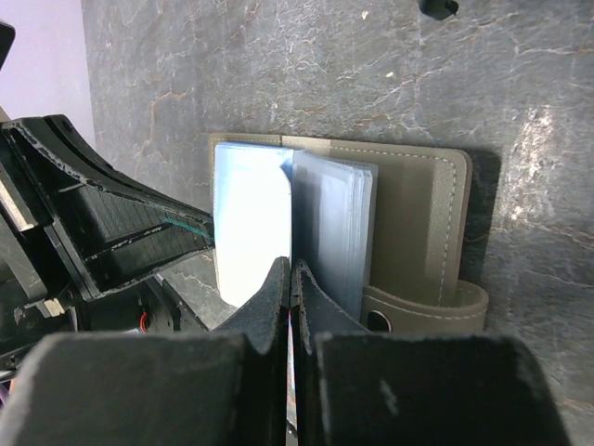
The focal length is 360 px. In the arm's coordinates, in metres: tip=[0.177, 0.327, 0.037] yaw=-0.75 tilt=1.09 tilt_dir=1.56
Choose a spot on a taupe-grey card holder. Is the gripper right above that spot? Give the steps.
Taupe-grey card holder: at (415, 290)
Spot straight below the gripper: (337, 256)
Offset right in the image ≈ 0.044 m
Offset up in the image ≈ -0.002 m
Image right, in the arm's axes = (cos(yaw), sin(yaw)) = (cos(-0.75), sin(-0.75)) = (0.732, -0.682)
Image up, in the arm's axes = (-sin(yaw), cos(yaw)) = (0.682, 0.732)
Move = offset right × image right + offset up × image up = 0.044 × (0.732, -0.682) + (-0.002) × (0.682, 0.732) = (0.031, -0.031) m
Target = tip + move = (0.177, 0.327) + (0.031, -0.031) = (0.208, 0.296) m
Length of the move = √(0.031² + (-0.031)²) = 0.044 m
Lined up (within 0.02 m)? 0.044 ≥ 0.02, so no
